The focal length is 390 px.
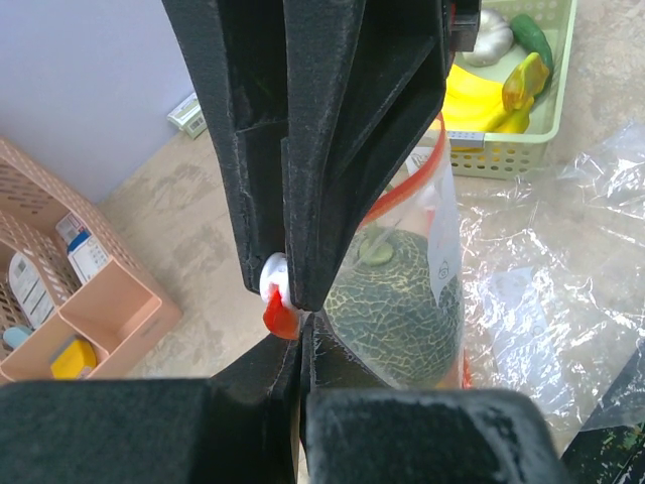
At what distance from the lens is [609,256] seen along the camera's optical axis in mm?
378

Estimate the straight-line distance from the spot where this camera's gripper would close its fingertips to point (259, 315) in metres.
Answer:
0.33

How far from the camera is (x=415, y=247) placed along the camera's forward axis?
0.20 metres

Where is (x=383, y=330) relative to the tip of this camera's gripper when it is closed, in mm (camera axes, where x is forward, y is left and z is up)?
(60, -38, -20)

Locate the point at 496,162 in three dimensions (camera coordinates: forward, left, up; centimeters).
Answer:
(42.4, -18.3, 9.0)

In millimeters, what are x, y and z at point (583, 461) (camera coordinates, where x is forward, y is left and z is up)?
(310, -204, -173)

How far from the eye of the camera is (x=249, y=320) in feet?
1.51

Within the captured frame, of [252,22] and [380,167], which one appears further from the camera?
[380,167]

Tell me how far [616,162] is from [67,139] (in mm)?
733

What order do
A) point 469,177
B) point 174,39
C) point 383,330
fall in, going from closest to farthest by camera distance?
point 383,330 → point 469,177 → point 174,39

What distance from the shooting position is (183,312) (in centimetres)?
49.5

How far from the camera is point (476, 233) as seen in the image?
43.0cm

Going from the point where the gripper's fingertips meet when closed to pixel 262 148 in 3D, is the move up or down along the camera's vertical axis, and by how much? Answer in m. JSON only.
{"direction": "up", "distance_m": 0.049}

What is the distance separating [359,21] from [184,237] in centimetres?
53.1

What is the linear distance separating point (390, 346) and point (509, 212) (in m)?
0.29

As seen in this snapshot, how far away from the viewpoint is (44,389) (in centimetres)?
3.3

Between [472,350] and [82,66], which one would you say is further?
[82,66]

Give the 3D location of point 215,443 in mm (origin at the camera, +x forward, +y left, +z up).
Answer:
(38, 11, -19)

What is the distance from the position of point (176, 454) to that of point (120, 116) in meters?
0.71

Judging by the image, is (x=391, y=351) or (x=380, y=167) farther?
(x=391, y=351)

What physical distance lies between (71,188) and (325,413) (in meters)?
0.73

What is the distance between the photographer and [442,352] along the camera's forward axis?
0.711ft

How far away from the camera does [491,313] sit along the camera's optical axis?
384 millimetres

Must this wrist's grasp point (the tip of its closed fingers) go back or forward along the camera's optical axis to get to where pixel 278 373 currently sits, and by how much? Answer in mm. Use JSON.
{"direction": "back", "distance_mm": 67}

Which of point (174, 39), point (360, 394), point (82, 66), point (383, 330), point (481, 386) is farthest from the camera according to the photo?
point (174, 39)

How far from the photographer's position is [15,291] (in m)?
0.54

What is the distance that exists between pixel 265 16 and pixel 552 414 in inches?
14.67
